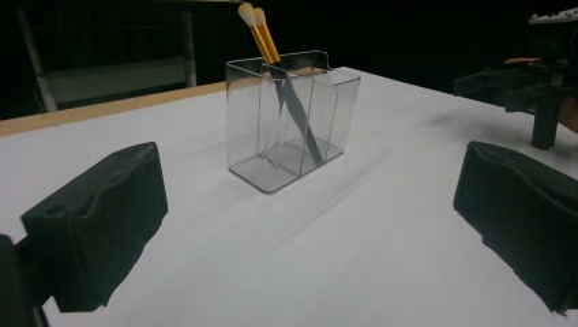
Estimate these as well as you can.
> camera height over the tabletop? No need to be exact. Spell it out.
sixteen centimetres
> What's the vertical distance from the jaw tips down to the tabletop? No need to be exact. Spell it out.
eleven centimetres
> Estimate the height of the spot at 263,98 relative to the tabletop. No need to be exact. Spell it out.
eight centimetres
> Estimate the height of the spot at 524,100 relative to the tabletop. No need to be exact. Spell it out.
eight centimetres
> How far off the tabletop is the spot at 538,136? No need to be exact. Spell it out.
two centimetres
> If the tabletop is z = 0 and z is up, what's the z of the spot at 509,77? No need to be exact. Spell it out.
eight centimetres
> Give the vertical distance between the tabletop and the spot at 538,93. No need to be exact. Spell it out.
nine centimetres
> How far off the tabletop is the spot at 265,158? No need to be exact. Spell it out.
three centimetres
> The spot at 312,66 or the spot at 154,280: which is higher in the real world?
the spot at 312,66
